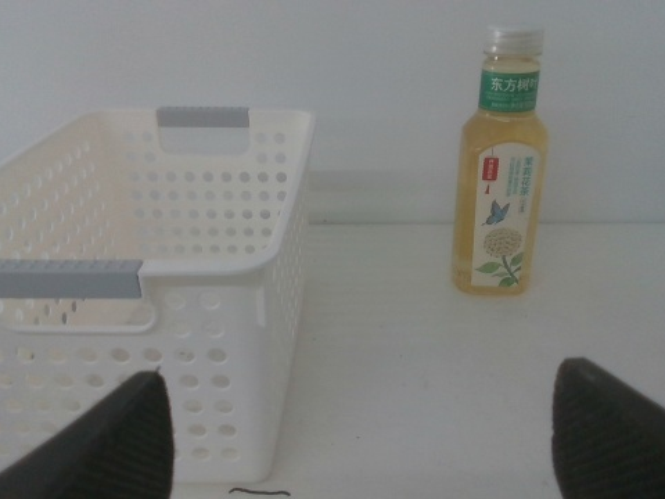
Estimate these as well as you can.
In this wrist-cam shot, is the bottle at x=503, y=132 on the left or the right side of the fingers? right
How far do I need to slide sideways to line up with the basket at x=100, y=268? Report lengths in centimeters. left: 10.2
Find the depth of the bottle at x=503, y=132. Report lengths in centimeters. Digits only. 44.7
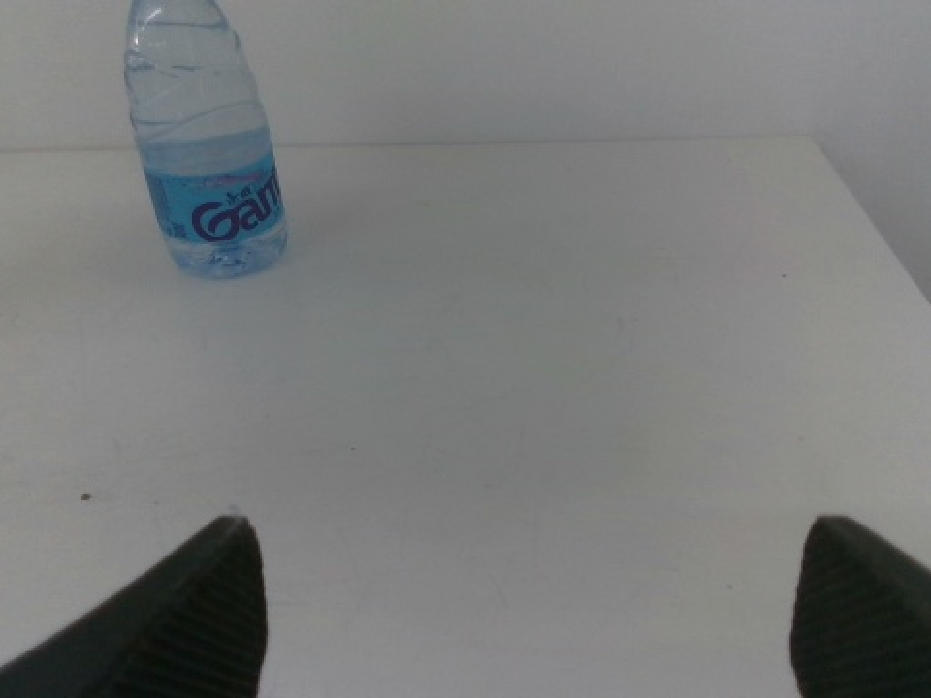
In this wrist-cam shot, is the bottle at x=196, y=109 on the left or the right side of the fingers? left
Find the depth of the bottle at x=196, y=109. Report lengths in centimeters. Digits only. 42.6
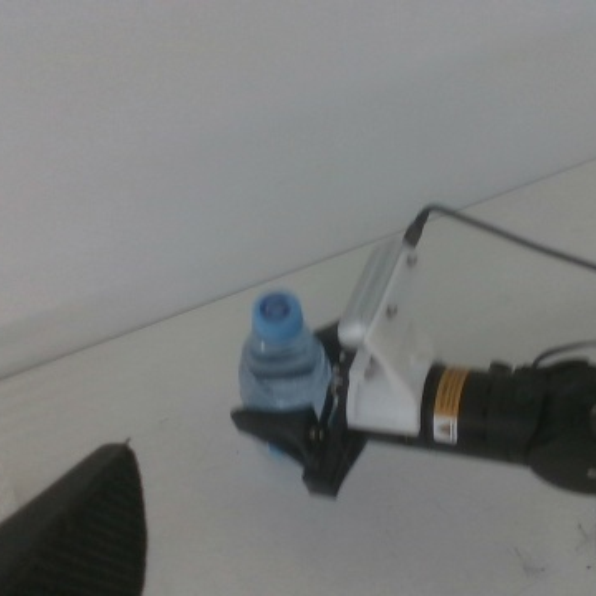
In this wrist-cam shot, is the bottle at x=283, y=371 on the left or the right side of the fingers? left
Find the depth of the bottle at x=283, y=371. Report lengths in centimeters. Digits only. 47.8
